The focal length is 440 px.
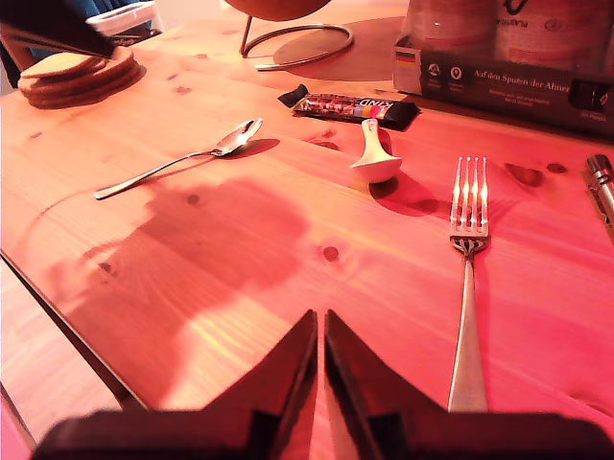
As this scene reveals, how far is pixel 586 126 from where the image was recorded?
399mm

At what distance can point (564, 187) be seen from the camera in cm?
35.2

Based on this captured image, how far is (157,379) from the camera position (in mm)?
271

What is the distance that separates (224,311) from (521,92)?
350 millimetres

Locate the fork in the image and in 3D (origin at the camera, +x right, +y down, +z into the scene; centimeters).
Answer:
(467, 251), at (10.9, 1.5, 30.9)

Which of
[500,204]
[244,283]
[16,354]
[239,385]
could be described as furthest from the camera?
[16,354]

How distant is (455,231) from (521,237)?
46mm

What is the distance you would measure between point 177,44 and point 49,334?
97.2cm

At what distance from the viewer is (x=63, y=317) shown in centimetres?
32.7

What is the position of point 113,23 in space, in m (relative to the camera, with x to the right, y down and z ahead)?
(-0.462, -0.481, 1.019)

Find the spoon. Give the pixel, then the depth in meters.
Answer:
[213, 152], 0.483 meters

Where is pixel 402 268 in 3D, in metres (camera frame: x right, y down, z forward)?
(0.064, 0.028, 0.309)

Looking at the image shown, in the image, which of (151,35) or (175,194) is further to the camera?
(151,35)

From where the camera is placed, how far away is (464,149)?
0.417 meters

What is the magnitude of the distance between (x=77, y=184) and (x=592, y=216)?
493 millimetres

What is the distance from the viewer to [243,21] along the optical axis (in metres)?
0.940

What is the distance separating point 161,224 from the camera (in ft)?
1.304

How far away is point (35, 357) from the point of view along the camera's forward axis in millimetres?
1257

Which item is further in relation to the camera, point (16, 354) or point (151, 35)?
point (16, 354)
